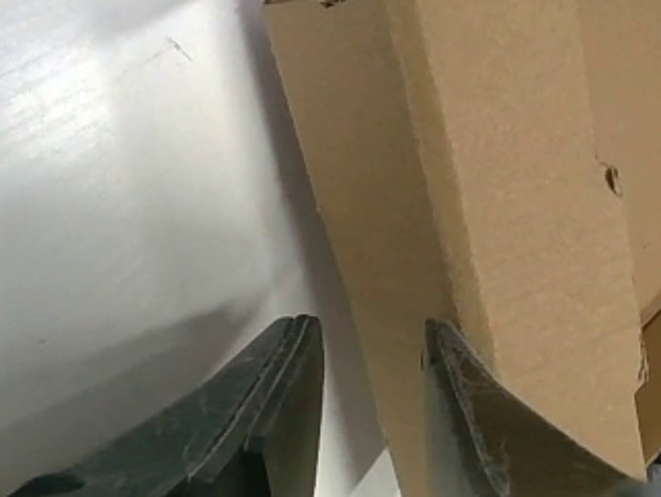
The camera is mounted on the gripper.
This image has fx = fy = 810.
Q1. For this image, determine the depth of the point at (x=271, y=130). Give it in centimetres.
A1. The camera is 16.2 centimetres from the point at (x=271, y=130).

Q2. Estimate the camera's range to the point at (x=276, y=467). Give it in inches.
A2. The point at (x=276, y=467) sits about 4.0 inches away.

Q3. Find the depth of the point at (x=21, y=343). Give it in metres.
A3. Somewhere near 0.124 metres.

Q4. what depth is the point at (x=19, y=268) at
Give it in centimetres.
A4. It's 12.2 centimetres away.

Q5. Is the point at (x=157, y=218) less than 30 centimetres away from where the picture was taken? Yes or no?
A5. Yes

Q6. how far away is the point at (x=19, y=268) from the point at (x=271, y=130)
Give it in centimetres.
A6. It comes to 5.9 centimetres.

